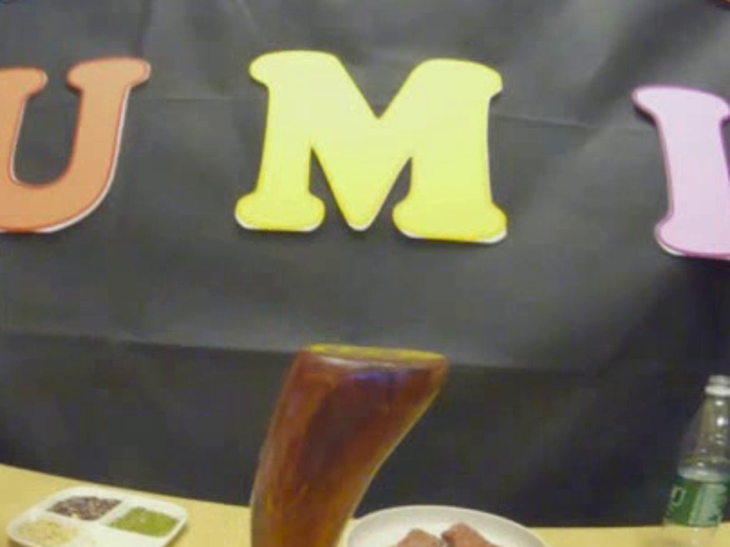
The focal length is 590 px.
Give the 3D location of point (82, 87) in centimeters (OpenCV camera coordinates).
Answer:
(-40.4, -33.1, 76.2)

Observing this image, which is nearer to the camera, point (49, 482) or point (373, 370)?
point (373, 370)

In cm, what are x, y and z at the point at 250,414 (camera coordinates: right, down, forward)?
(-14.6, 20.5, 72.4)

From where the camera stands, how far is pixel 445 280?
2.473 feet

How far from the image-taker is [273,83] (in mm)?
784

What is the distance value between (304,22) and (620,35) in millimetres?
493

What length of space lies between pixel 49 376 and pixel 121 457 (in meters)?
0.165

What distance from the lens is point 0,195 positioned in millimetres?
734

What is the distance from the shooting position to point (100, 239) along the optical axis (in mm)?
741

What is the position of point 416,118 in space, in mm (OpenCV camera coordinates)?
(75, -245, 787)

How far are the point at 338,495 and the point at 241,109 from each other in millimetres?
760

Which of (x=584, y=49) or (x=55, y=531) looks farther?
(x=584, y=49)

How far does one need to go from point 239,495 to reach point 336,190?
47.9 cm

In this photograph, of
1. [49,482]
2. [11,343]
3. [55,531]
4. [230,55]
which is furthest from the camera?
[230,55]

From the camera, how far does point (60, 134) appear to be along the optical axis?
0.755 metres

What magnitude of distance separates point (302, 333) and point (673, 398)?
535 millimetres

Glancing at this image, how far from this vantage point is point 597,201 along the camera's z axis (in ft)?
2.522

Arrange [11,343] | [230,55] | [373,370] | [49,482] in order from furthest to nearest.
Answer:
1. [230,55]
2. [11,343]
3. [49,482]
4. [373,370]

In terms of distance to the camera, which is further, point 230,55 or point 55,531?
point 230,55

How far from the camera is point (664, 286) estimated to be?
29.62 inches

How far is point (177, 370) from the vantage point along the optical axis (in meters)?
0.726

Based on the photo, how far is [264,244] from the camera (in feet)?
2.481

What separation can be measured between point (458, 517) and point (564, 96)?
660mm
